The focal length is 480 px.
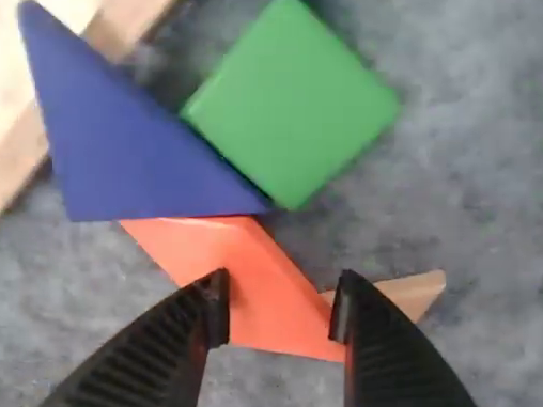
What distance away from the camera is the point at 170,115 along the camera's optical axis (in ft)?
0.32

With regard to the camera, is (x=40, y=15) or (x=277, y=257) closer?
(x=40, y=15)

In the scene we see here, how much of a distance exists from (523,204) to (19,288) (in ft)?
0.45

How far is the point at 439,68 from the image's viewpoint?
108 mm

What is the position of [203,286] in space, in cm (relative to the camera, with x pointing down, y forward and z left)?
(2.0, 11.4, 1.6)

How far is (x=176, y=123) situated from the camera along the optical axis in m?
0.10

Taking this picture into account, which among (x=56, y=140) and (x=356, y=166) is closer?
(x=56, y=140)

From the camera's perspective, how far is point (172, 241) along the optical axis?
11.8 cm

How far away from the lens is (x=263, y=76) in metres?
0.10

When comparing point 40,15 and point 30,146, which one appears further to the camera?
point 30,146

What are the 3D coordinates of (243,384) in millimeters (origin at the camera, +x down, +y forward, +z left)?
(56, 151, 9)

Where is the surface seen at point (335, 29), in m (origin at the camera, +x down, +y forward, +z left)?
(-0.037, 0.104, -0.014)

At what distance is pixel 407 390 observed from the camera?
86 millimetres

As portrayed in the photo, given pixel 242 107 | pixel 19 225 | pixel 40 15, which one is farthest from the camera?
pixel 19 225

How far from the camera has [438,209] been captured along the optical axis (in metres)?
0.12

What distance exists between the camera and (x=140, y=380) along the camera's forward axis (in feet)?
0.29

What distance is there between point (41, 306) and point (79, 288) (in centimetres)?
1.4

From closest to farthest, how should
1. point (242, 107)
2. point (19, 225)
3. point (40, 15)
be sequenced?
point (40, 15) < point (242, 107) < point (19, 225)

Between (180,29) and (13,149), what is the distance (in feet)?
0.15

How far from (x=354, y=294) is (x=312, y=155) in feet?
0.11

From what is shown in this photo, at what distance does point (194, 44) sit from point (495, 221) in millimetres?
85

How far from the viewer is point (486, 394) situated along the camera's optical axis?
0.496 feet

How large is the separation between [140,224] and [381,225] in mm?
60
